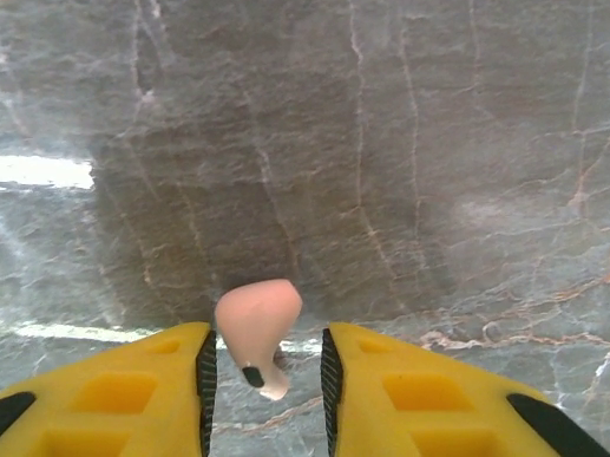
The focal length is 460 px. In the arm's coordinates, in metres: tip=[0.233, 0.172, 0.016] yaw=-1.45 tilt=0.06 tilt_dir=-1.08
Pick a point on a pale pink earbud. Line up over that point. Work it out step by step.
Pale pink earbud: at (256, 321)
Spot straight below the gripper: (270, 343)
Offset right in the image ~ -0.003 m
Offset up in the image ~ 0.007 m
Image right, in the arm's axes = (cos(yaw), sin(yaw)) = (cos(-1.45), sin(-1.45)) = (0.121, -0.993)
Image up, in the arm's axes = (-sin(yaw), cos(yaw)) = (0.993, 0.121)
Move = offset right * image right + offset up * image up = -0.003 * (0.121, -0.993) + 0.007 * (0.993, 0.121) = (0.007, 0.004) m
Goal = tip + move = (0.233, 0.172) + (0.007, 0.004) = (0.240, 0.176) m
Length of the move = sqrt(0.007**2 + 0.004**2) = 0.008 m
Already lined up (within 0.02 m)? 0.008 < 0.02, so yes
